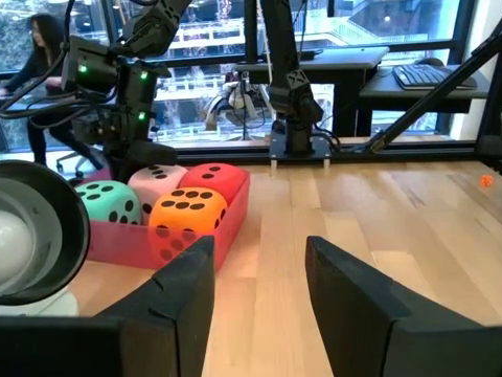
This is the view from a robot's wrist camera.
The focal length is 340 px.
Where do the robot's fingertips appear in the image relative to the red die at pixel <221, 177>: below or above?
below

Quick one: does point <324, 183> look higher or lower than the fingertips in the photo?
higher

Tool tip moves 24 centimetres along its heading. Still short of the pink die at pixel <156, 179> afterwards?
yep

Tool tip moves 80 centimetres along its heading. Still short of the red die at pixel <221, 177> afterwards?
nope

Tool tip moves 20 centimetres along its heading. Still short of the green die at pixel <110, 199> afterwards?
yep

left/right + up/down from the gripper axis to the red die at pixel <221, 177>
1.8 centimetres left / 8.9 centimetres down

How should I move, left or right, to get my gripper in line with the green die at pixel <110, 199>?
left

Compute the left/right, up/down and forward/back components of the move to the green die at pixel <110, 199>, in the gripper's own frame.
16.2 centimetres left / 10.5 centimetres down / 31.4 centimetres forward

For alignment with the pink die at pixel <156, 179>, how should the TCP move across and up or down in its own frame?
11.2 centimetres left / 9.5 centimetres down

